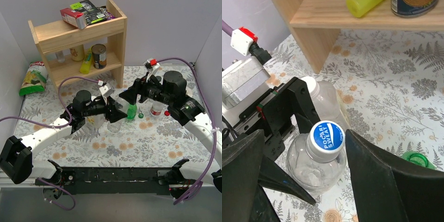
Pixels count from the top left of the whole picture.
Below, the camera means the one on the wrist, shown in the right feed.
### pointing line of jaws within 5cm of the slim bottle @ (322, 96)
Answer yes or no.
no

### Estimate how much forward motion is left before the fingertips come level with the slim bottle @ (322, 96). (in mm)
154

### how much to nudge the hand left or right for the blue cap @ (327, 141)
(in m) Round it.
right by 0.02

